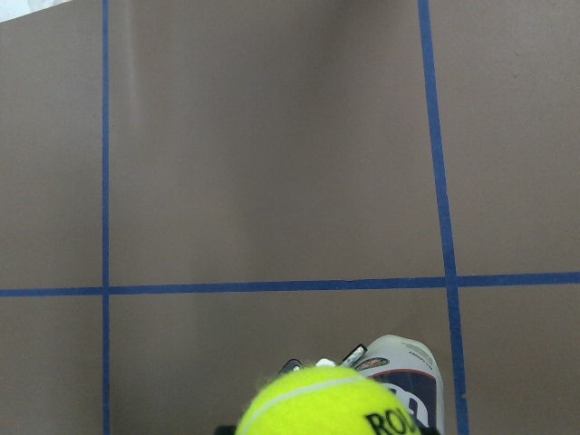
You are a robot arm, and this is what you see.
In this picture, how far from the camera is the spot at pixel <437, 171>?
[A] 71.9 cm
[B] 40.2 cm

B

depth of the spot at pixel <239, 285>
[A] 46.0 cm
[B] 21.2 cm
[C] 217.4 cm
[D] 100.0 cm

A

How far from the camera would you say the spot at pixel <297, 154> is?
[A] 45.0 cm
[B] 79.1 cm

A

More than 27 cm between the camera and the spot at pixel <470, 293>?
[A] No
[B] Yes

B

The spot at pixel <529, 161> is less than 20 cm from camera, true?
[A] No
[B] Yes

A

